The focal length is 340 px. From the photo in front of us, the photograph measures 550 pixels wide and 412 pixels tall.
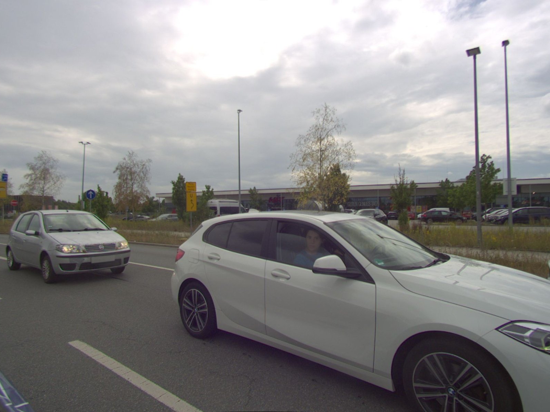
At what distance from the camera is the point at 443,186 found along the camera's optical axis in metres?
59.6

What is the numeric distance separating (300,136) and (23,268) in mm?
13673

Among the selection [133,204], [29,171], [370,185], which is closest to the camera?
[133,204]

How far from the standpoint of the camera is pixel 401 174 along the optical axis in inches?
863

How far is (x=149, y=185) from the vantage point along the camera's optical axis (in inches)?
1215

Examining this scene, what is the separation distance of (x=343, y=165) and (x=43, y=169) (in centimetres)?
3465

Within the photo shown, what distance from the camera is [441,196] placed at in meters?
59.3

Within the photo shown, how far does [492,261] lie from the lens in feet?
10.7

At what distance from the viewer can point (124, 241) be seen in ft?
25.1

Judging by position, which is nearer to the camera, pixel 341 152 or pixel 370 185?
pixel 341 152

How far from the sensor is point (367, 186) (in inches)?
2559

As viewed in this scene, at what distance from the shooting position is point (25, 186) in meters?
35.8

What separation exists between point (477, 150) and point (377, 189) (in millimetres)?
52736

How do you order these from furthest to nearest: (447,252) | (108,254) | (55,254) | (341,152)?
1. (341,152)
2. (108,254)
3. (55,254)
4. (447,252)

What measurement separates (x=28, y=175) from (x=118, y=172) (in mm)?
14455

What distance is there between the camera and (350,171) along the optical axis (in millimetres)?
18954

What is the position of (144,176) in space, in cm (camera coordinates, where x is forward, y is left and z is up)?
(2958, 1136, 250)

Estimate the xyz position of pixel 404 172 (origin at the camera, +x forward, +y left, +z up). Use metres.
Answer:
(21.78, -8.13, 2.07)

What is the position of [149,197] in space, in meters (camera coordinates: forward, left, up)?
(29.41, 10.91, 0.74)

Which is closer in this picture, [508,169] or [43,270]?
[43,270]

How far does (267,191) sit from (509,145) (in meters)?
54.6

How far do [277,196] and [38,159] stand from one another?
47.0m

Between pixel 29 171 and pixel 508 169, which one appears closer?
pixel 508 169
